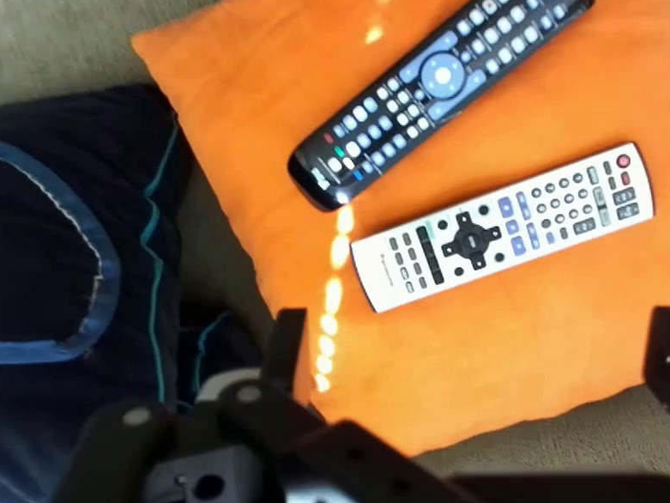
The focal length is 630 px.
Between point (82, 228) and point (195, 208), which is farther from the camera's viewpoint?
point (195, 208)

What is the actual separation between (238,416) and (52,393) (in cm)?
32.7

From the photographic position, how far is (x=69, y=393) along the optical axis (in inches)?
15.55

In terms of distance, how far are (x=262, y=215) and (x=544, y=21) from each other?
22.3 centimetres

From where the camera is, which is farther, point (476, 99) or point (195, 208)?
point (195, 208)

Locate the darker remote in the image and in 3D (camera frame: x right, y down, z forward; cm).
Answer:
(443, 73), at (6.5, -10.7, 37.5)

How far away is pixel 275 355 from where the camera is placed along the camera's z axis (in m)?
0.134

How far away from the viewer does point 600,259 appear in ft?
1.306

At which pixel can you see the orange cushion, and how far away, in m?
[538, 355], 0.422 m

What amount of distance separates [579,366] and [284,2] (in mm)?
320

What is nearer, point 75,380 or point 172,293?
point 75,380

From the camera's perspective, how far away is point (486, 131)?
0.386 metres

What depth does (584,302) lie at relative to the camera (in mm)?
406

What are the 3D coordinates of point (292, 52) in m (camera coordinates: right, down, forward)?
(-0.028, -0.134, 0.426)

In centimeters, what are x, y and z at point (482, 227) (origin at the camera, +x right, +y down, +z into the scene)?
(9.4, -1.5, 39.7)

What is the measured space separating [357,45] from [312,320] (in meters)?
0.192

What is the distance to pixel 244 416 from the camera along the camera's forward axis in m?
0.111

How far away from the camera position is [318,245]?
1.417 feet

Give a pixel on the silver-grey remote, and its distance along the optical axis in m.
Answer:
(502, 227), 0.396 m

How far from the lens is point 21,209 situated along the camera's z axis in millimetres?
477
